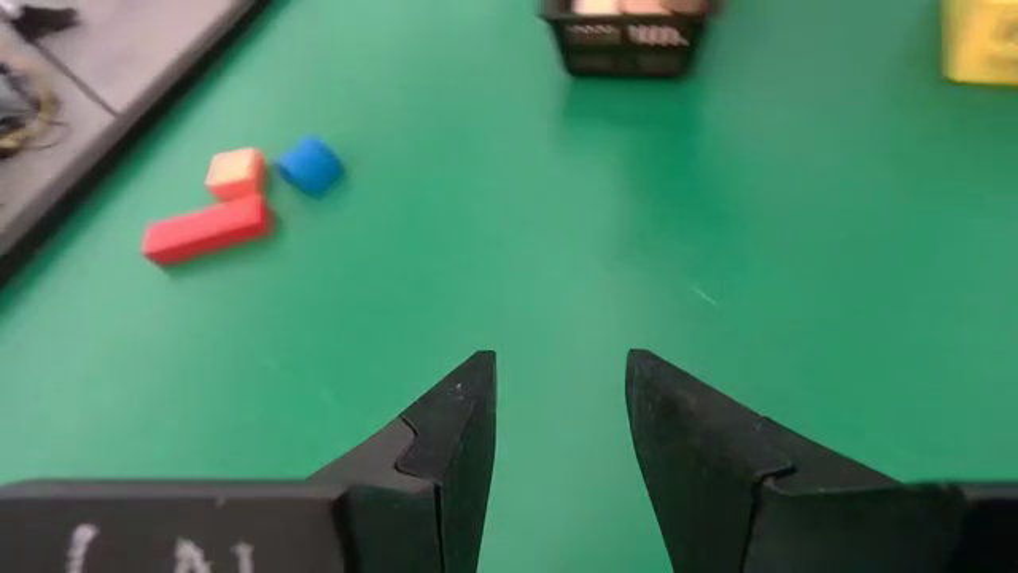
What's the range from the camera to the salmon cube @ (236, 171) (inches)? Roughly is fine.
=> Roughly 13 inches from the viewpoint.
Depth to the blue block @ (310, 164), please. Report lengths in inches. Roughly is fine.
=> It's about 13 inches away.
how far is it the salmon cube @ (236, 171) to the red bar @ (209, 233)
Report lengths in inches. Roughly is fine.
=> Just about 2 inches.
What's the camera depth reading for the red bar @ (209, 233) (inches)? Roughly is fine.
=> I'd estimate 12 inches.
